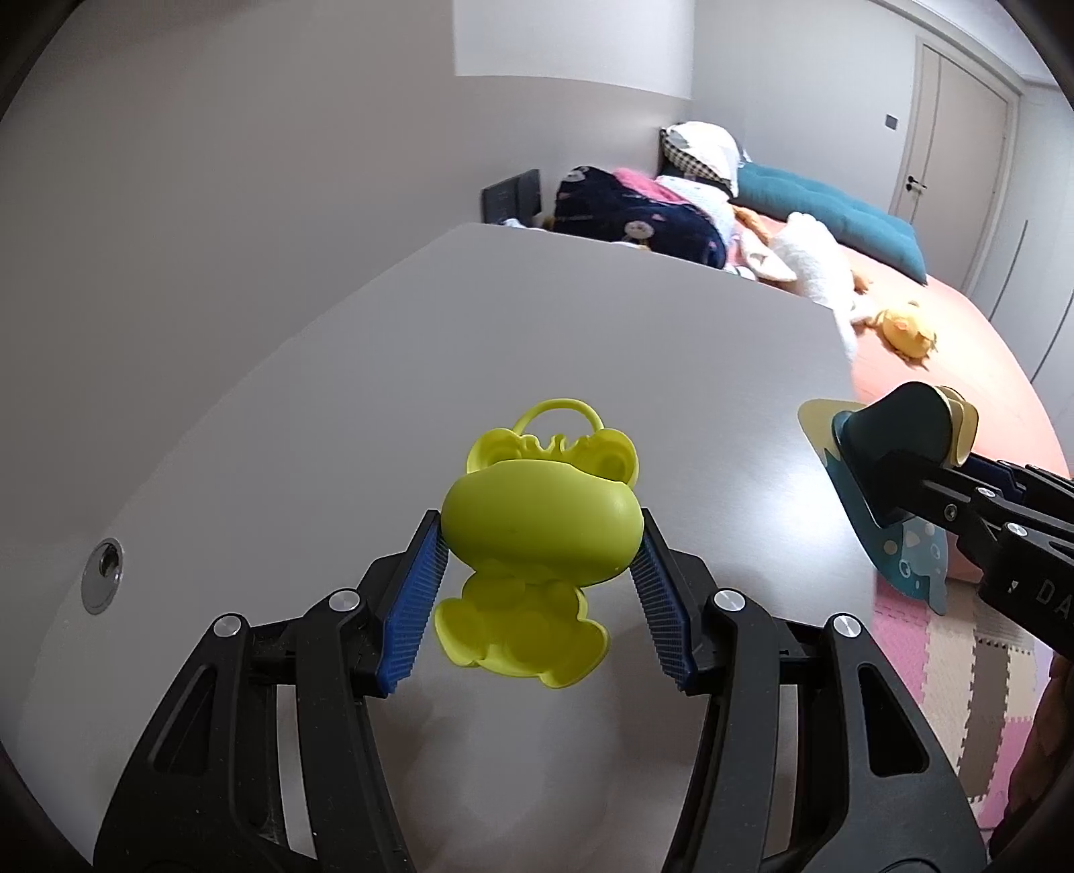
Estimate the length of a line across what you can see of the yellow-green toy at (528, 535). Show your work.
Actual size: about 5.0 cm
Endpoints: (441, 514), (631, 560)
Size in pixels = sqrt((631 - 441)^2 + (560 - 514)^2) = 195 px
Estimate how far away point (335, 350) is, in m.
0.32
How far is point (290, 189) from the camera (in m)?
0.27
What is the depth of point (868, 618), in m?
0.16
